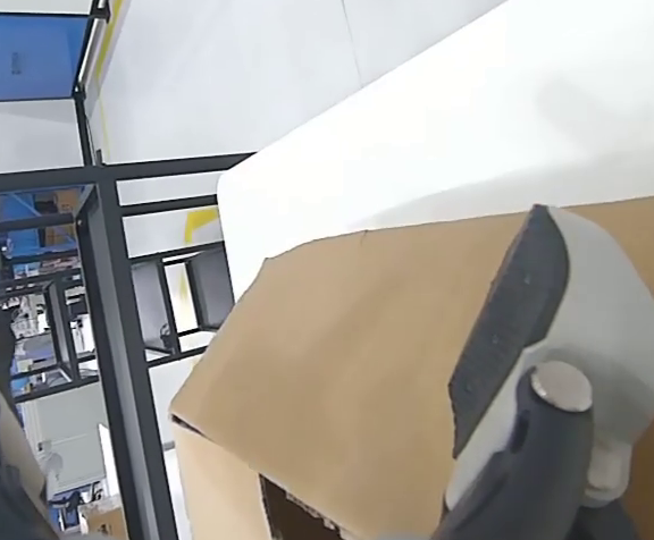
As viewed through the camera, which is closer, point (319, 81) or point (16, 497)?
point (16, 497)

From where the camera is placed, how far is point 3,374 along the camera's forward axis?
95mm

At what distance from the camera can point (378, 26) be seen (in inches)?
50.58

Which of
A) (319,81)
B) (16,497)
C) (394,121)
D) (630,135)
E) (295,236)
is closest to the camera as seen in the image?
(16,497)

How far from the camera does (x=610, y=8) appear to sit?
0.211 meters

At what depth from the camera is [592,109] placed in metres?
0.231

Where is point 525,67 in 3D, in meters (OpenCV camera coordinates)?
(0.092, -0.091, 0.253)

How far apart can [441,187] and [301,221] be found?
0.185 meters

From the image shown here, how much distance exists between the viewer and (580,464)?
0.074 m

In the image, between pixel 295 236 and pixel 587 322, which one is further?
pixel 295 236

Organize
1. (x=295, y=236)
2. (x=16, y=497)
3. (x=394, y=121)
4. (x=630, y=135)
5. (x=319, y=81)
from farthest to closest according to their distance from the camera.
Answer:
(x=319, y=81) → (x=295, y=236) → (x=394, y=121) → (x=630, y=135) → (x=16, y=497)

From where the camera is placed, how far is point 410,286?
215 mm

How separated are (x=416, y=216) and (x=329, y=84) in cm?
124.6

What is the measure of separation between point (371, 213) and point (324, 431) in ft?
0.717

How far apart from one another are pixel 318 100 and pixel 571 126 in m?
1.394

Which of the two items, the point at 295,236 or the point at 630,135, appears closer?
the point at 630,135

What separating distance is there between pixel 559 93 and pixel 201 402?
0.227 metres

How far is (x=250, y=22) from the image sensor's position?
182.7cm

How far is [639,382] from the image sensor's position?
83 mm

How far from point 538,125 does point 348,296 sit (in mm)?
119

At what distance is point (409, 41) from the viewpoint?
1.212 metres

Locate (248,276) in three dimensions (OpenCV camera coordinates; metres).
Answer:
(-0.090, 0.015, 0.616)

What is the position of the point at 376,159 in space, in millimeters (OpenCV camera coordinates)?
(32, -70, 372)
